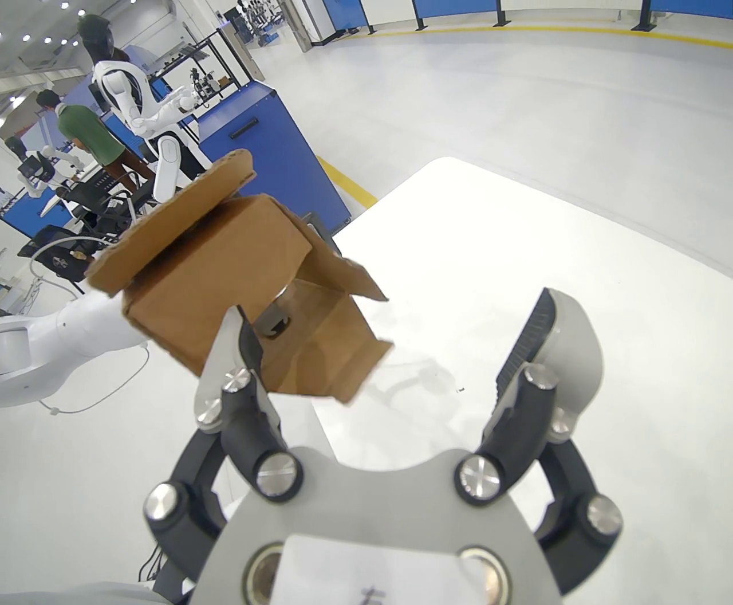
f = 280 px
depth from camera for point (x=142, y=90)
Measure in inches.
64.0in.
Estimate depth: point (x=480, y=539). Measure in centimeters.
4.8cm.
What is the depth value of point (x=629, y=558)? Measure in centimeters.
24.6cm.
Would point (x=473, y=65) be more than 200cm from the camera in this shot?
Yes.
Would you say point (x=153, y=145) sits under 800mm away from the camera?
No.
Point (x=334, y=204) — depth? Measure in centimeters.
162.6cm.
